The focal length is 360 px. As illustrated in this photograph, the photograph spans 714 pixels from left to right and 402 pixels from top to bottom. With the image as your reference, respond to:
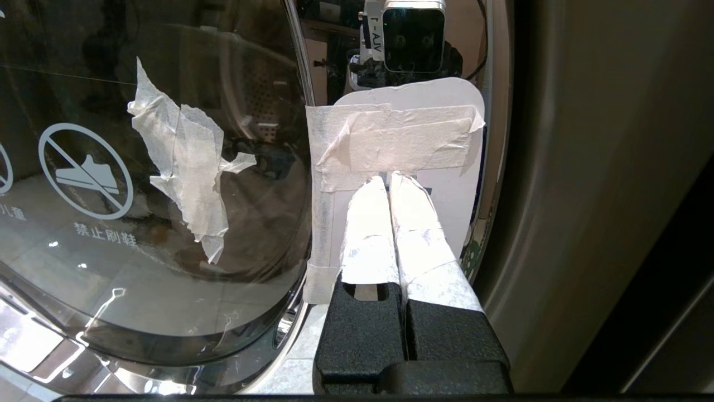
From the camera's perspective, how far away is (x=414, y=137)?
13.6 cm

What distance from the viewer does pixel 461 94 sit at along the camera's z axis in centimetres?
12.9

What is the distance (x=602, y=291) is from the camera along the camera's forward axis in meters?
0.157

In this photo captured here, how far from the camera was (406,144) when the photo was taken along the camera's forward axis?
0.138m

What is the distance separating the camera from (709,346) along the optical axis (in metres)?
0.138

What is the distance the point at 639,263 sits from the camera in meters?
0.145

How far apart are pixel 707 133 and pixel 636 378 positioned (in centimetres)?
12.5

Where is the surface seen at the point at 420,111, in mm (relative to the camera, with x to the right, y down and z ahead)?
(24, -33, 132)

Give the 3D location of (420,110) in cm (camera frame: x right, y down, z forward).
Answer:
(2.4, -3.4, 13.2)

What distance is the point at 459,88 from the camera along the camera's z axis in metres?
0.129

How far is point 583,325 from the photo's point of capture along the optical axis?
0.170m

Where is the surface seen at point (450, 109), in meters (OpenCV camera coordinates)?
(0.035, -0.033, 0.130)

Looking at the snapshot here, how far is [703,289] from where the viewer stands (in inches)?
5.42
